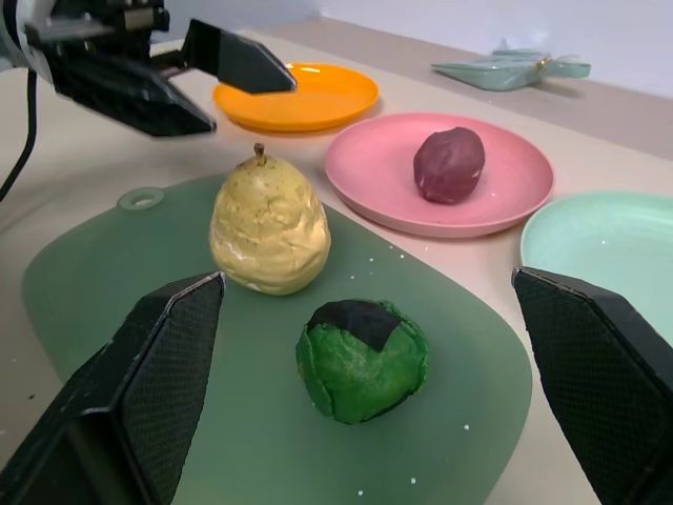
Q1. Can you tell how far pixel (529, 34) is from the camera? Give it in m. No need to be exact.
A1. Approx. 0.61 m.

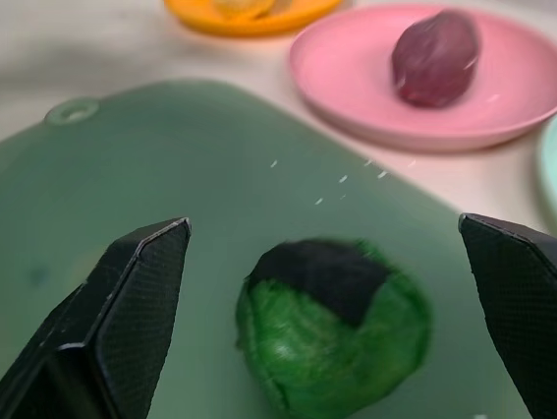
Q2. Can you tell how far pixel (540, 344) is from the camera? Give it in m. No need to be exact.
A2. Approx. 0.07 m.

